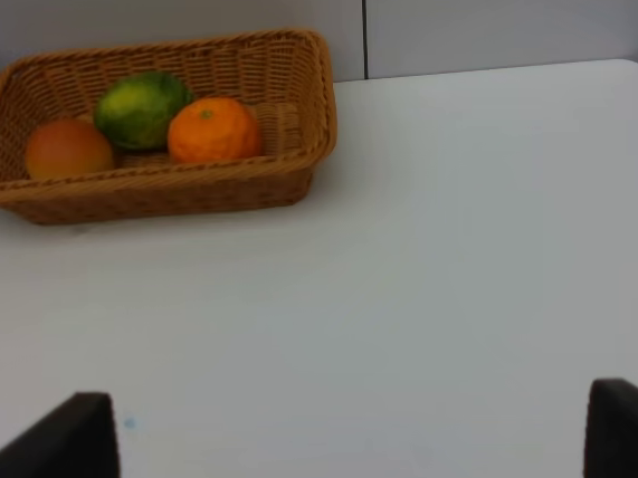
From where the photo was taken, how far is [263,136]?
60.9 cm

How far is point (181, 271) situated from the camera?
0.517 m

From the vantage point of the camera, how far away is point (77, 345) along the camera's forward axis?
0.478 metres

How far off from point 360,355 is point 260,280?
0.332 ft

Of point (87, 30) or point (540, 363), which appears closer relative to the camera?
point (540, 363)

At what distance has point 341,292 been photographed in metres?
0.488

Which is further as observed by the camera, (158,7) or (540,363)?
(158,7)

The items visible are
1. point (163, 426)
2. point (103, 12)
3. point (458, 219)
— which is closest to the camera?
point (163, 426)

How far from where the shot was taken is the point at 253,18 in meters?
0.609

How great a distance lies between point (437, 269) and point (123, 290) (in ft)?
0.771

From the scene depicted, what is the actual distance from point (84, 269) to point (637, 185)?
43.8 centimetres

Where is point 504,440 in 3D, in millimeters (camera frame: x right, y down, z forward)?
(110, 119, 398)

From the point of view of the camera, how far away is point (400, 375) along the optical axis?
0.435 m

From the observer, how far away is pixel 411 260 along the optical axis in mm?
501

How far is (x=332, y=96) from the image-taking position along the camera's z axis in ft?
1.756

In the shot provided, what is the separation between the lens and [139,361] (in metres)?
0.464

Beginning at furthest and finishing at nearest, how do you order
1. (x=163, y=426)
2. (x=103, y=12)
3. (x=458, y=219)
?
(x=103, y=12) > (x=458, y=219) > (x=163, y=426)

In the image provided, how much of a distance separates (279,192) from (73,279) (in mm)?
172

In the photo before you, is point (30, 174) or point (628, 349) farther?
point (30, 174)

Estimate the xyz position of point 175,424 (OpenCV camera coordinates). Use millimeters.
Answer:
(-90, 118, 427)

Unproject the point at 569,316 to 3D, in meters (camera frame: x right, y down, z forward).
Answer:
(0.169, 0.052, 0.454)

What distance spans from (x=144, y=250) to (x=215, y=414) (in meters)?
0.165

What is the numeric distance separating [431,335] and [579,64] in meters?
0.352
